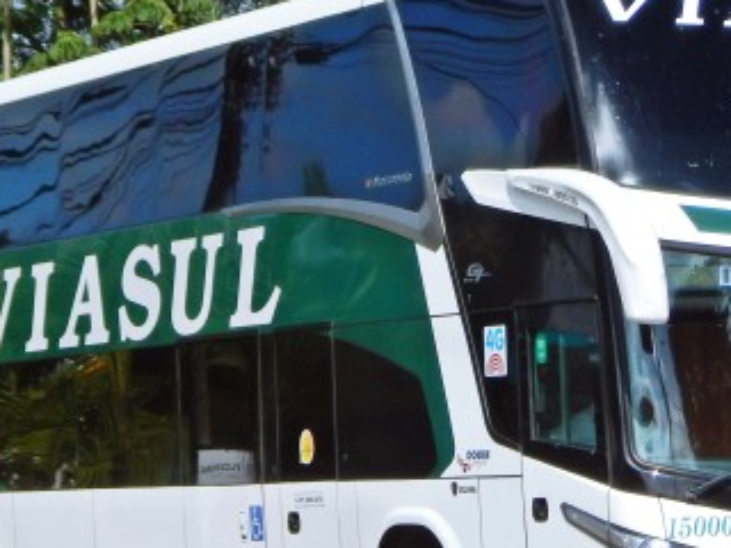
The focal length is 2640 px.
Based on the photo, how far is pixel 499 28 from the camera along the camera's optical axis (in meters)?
13.7

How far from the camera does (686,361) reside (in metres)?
12.6

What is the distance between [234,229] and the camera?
52.9 feet

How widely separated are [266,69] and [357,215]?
1.65 m

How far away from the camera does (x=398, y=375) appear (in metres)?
14.4

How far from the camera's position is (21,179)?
19037mm

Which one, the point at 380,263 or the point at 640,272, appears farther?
the point at 380,263

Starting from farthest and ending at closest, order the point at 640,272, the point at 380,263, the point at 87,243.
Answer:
the point at 87,243, the point at 380,263, the point at 640,272

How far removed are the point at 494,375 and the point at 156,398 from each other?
4115mm

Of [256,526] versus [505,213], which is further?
[256,526]

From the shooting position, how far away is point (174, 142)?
1700 centimetres

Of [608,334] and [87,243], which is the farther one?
[87,243]

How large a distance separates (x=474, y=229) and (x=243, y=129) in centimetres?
283

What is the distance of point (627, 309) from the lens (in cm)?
1200

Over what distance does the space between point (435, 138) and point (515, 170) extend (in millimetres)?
815

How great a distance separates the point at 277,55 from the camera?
15.9 m

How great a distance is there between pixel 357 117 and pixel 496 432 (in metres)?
2.26

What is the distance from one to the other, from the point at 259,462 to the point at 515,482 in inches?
115

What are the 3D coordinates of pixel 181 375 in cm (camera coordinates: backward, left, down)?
(-1682, 117, 65)

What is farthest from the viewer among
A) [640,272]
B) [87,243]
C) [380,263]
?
[87,243]

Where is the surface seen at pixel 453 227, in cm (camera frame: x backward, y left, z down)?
(-1385, -46, -25)

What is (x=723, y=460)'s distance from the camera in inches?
493

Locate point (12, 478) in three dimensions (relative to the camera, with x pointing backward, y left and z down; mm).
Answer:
(-19210, 2548, 1478)
